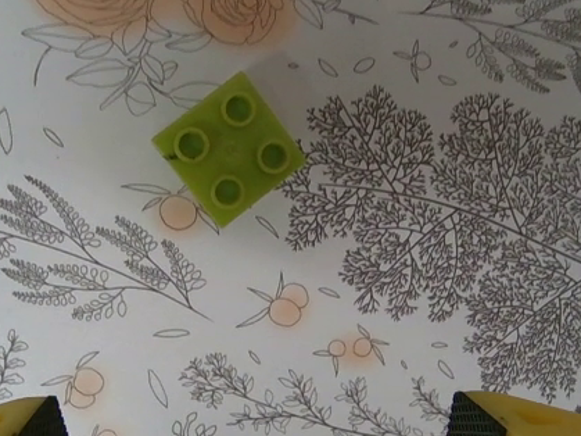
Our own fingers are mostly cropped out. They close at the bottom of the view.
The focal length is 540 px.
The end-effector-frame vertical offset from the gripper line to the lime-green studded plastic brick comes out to 2.5cm up.
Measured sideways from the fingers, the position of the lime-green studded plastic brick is 0.7cm left.
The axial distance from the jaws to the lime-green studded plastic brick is 7.4cm.
